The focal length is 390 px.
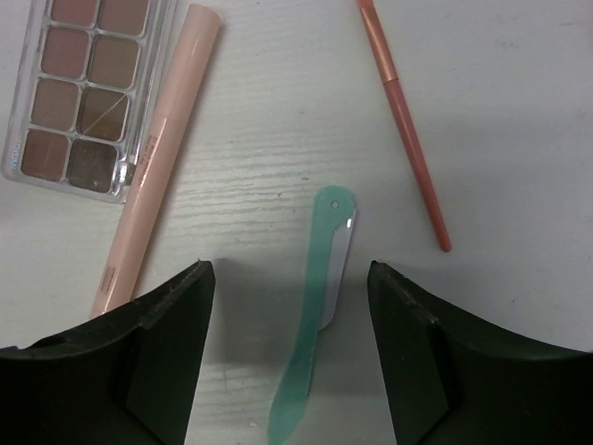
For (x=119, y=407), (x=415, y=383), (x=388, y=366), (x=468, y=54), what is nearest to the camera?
(x=119, y=407)

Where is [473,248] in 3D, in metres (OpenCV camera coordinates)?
(0.066, 0.010, 0.147)

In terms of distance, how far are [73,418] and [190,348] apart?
5.9cm

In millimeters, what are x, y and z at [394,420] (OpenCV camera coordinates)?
(28, 57, 114)

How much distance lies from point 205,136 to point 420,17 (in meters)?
0.093

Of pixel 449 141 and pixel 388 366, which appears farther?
pixel 449 141

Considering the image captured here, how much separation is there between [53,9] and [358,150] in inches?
5.32

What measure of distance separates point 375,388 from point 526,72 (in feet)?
0.428

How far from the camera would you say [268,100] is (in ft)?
0.496

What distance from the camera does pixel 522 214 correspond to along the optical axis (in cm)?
14.5

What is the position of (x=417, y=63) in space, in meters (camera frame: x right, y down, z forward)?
(0.045, -0.059, 0.146)

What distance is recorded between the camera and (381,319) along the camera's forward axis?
12.9 centimetres

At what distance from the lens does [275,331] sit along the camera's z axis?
0.154 metres

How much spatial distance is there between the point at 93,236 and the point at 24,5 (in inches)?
3.93

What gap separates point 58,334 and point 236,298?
0.261 feet

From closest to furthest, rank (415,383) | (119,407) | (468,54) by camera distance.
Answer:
(119,407) → (415,383) → (468,54)

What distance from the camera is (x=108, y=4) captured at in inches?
5.95

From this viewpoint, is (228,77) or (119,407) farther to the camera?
(228,77)

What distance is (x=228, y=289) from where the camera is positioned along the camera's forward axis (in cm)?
15.5

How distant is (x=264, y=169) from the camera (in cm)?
15.2

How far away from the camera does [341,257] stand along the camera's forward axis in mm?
151

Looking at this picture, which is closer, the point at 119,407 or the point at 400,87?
the point at 119,407

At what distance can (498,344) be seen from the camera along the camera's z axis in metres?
0.072
